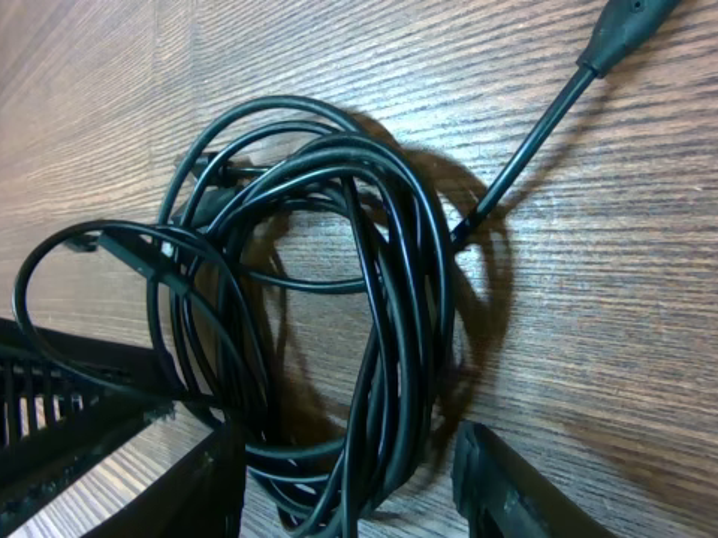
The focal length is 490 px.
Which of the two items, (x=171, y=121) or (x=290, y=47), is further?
(x=171, y=121)

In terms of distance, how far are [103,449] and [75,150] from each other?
0.215 m

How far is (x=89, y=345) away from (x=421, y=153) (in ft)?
0.406

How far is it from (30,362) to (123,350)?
2.8cm

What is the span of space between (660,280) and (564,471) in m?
0.045

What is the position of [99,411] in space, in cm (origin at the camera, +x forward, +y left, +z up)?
(15.4, 8.3, -4.6)

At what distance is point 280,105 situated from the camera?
0.160 metres

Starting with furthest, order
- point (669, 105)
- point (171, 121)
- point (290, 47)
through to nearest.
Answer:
point (171, 121), point (290, 47), point (669, 105)

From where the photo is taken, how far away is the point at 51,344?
0.150 meters

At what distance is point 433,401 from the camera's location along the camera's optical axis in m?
0.117

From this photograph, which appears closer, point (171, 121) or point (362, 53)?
point (362, 53)

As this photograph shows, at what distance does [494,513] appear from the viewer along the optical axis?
0.075 metres

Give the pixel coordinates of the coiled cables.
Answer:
(331,224)

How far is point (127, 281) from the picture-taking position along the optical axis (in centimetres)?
24.6

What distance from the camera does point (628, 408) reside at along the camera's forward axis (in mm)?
96

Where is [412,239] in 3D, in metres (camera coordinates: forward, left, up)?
(0.117, -0.013, 0.007)

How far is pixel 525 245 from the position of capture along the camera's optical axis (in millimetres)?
110

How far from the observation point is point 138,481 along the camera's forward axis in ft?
0.776
